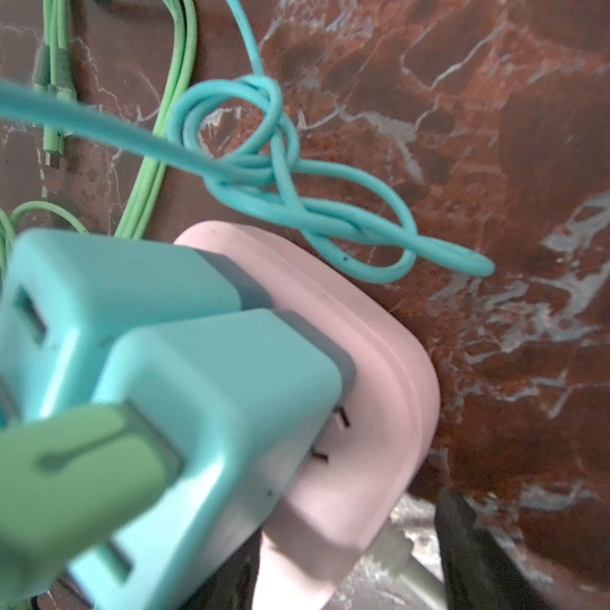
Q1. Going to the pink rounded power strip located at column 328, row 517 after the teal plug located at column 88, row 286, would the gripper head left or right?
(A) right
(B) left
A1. (A)

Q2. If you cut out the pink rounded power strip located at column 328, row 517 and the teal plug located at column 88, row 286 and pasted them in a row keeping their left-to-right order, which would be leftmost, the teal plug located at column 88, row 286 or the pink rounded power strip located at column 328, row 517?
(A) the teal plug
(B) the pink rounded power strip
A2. (A)

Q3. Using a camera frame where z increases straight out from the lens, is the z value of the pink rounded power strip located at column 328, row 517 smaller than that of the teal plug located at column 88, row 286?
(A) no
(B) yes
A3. (A)

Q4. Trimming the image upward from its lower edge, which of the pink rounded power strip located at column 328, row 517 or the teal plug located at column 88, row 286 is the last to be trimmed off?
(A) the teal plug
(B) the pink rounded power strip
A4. (A)

